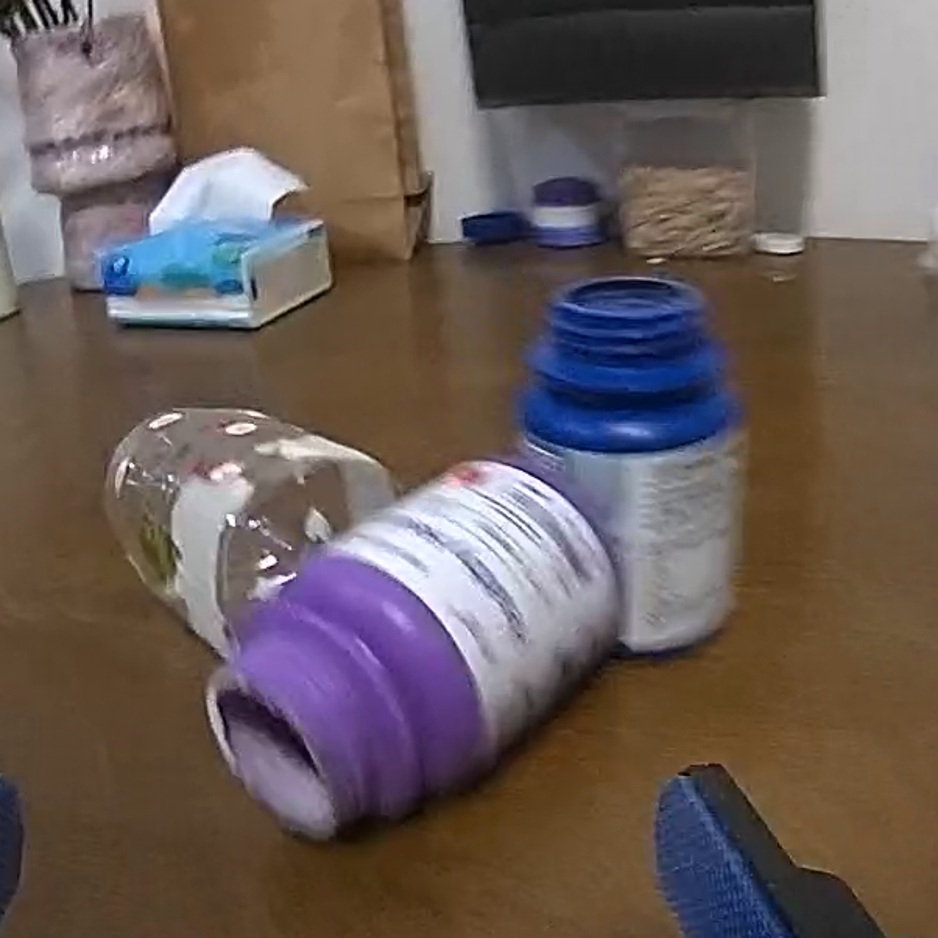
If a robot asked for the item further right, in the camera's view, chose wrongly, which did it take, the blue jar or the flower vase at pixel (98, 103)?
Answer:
The flower vase.
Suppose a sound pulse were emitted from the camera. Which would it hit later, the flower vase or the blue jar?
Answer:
The flower vase.
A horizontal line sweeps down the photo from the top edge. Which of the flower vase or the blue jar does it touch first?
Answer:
The flower vase.
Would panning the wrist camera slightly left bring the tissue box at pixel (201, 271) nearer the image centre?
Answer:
Yes.
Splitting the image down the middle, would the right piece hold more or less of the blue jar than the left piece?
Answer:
More.
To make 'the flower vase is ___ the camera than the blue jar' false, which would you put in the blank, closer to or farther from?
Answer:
Closer to.
